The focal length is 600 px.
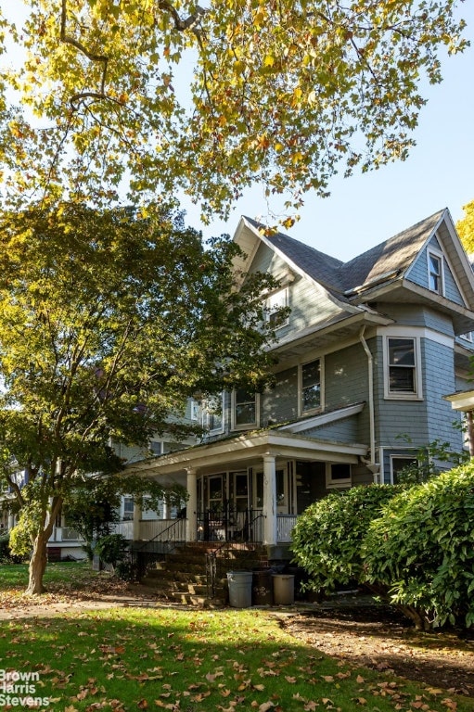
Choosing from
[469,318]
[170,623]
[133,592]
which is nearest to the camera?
[170,623]

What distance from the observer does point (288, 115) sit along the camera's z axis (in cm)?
949

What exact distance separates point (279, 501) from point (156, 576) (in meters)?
4.27

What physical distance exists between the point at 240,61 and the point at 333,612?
9962mm

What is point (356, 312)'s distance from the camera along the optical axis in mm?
15938

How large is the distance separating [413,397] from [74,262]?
31.1ft

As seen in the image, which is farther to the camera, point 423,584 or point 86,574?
point 86,574

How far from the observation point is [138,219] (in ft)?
45.5

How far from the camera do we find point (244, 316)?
1694cm

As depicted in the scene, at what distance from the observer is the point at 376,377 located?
1627 centimetres

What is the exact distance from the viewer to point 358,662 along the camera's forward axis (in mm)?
7406

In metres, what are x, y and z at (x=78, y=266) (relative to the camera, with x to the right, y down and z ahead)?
(-3.62, -2.04, 13.58)

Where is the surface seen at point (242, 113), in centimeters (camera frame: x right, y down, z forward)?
(8, -370, 908)

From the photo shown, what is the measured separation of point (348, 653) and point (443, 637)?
206 cm

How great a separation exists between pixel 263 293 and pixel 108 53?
11.7 meters

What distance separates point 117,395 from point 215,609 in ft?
19.1

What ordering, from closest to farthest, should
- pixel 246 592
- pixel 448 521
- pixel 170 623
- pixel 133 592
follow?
pixel 448 521, pixel 170 623, pixel 246 592, pixel 133 592

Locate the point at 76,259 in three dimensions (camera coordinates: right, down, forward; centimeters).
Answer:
(-367, -222, 1362)

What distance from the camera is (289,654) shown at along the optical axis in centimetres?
765

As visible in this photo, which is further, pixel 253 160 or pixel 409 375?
pixel 409 375

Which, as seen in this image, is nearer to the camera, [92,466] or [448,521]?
[448,521]

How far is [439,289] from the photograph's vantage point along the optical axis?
707 inches

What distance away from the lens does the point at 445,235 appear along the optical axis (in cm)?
1827
